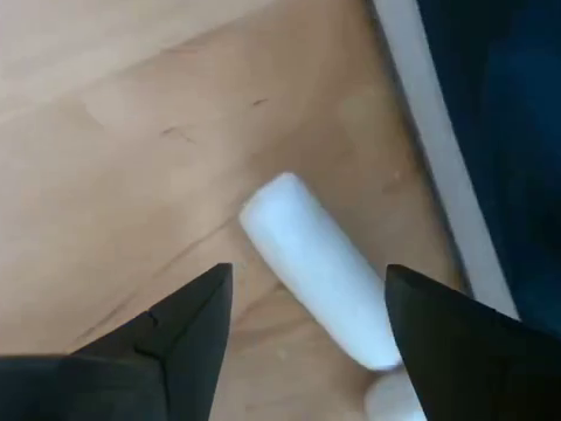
the white roll at (310,253) from gripper fingertips: 0.019 m.
